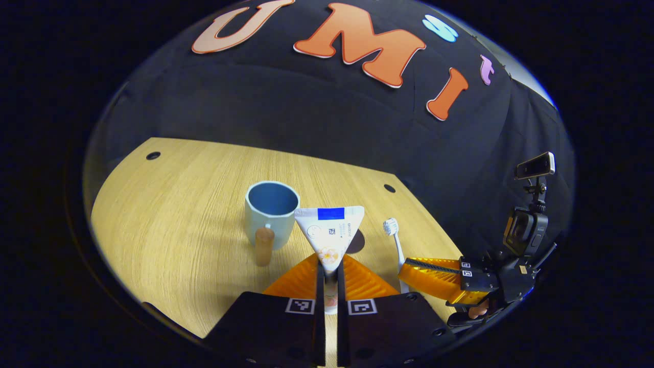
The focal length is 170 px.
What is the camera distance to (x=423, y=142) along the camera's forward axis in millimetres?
580

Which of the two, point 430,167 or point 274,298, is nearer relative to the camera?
point 274,298

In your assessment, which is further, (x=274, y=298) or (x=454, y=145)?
(x=454, y=145)

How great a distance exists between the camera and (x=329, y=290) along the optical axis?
0.301ft

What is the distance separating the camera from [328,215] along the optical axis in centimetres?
11.2

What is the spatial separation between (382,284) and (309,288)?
0.146ft

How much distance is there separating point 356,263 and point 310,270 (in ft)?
0.118

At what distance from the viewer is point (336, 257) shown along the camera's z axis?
0.102 meters

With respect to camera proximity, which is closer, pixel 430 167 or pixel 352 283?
pixel 352 283

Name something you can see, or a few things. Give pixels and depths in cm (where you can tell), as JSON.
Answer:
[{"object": "cup", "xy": [271, 210]}, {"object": "toothpaste", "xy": [332, 236], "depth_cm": 10.7}]

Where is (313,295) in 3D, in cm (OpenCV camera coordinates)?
(-0.7, 6.7, 7.0)

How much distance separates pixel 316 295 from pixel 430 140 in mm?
727

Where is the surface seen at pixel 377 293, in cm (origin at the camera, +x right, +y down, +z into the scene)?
(2.8, 6.7, 7.0)

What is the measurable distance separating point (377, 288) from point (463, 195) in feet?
2.696

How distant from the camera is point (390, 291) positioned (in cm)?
7.2

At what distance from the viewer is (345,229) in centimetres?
10.8

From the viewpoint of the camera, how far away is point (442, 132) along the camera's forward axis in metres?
0.520

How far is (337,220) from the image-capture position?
0.110 metres
